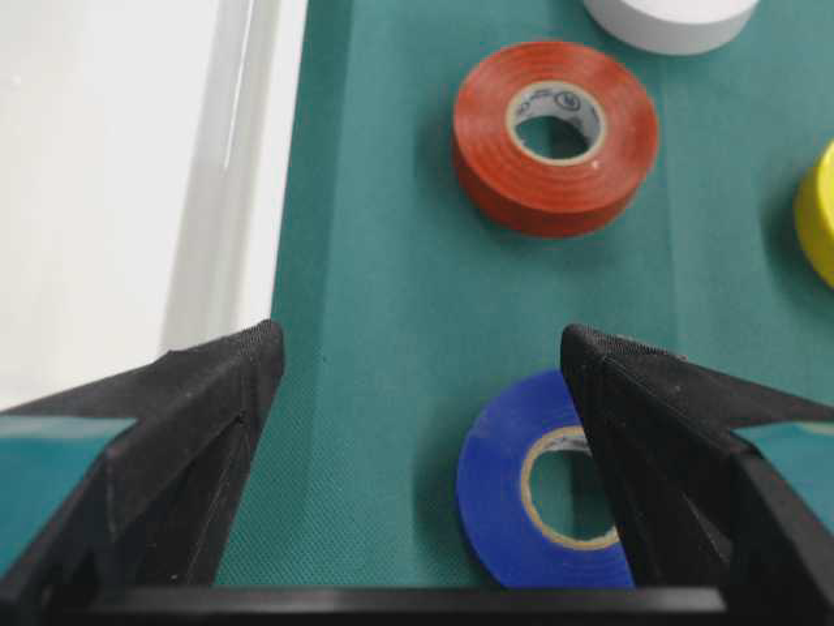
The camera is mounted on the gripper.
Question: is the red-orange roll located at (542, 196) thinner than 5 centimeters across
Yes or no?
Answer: no

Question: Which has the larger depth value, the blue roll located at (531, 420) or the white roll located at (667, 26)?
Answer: the white roll

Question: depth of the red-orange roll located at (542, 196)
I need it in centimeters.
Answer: 28.6 centimeters

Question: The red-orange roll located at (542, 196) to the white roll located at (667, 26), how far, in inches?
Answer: 3.8 inches

